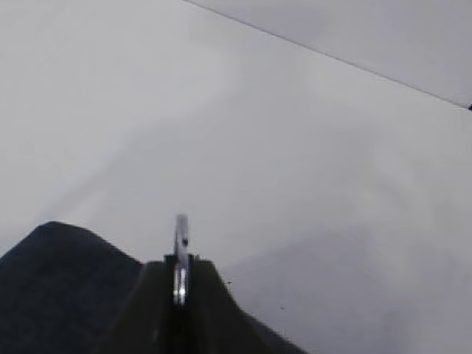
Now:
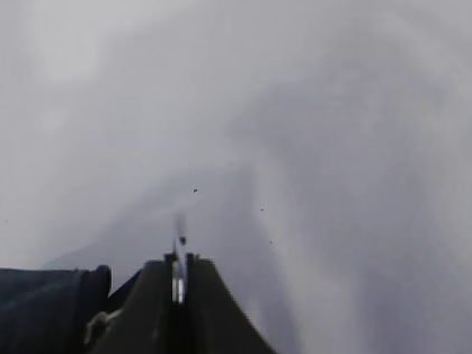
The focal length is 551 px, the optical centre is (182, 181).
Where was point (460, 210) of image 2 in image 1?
[442, 336]
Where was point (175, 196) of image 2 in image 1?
hidden
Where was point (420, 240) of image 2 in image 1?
out of view
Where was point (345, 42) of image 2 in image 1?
[361, 188]
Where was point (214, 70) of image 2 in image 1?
[256, 191]
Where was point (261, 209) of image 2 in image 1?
[282, 308]
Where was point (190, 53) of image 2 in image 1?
[238, 175]
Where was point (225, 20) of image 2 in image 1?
[269, 155]
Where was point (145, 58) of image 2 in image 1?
[202, 172]
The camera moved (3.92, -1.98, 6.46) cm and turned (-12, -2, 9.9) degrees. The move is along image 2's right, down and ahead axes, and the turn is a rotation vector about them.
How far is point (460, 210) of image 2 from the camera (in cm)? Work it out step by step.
In image 1: (442, 336)
Lens distortion: small
With the camera's turn undone = (442, 336) rotated by (12, 2, -9.9) degrees = (471, 171)
Parallax in y = 171 − 210 = -39 px
Pixels from centre = 171 − 181 = -10 px
Depth = (focal length × move down − pixels from centre × move ahead) / parallax = (551 × (-1.98) − (-10) × 6.46) / (-39) = (-1090.98 − (-64.6)) / (-39) = -1026.38 / (-39) = 26.3 cm
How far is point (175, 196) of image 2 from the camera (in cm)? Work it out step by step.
In image 1: hidden, so can't triangulate
Depth by eye ≈ 28.1 cm
